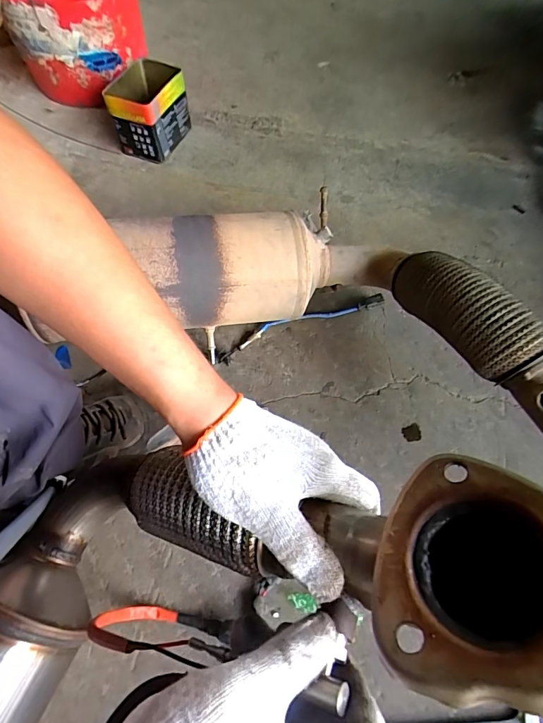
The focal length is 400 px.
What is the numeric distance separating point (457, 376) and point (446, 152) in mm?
490

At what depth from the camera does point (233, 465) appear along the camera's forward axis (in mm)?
253

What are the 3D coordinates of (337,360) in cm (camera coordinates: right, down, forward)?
(9.6, -0.2, 58.4)

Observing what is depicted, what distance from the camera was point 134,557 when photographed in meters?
0.468

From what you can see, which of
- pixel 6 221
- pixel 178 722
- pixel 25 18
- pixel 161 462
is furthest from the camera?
pixel 25 18

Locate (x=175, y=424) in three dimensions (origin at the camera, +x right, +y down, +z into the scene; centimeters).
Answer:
(-6.4, 4.2, 26.7)

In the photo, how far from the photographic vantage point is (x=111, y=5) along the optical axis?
65.7 cm

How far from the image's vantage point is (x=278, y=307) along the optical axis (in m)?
0.514

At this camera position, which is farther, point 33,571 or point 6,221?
point 33,571

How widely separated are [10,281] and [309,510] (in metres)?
0.240

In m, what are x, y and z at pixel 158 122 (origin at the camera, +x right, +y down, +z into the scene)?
(-0.188, -0.397, 0.665)

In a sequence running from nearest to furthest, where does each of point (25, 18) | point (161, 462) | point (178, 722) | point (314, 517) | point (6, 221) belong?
point (178, 722) < point (6, 221) < point (314, 517) < point (161, 462) < point (25, 18)

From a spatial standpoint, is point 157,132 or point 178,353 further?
point 157,132

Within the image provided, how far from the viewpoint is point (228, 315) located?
1.679 ft

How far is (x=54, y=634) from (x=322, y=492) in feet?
0.879

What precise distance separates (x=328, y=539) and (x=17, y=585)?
0.960ft

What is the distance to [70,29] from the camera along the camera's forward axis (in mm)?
679

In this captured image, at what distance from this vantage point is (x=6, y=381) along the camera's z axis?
0.916 ft

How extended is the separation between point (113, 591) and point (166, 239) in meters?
0.405

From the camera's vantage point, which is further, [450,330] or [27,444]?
[450,330]

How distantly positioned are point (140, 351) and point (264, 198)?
1.804 ft

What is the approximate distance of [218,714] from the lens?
0.190 meters

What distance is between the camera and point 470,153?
31.07 inches
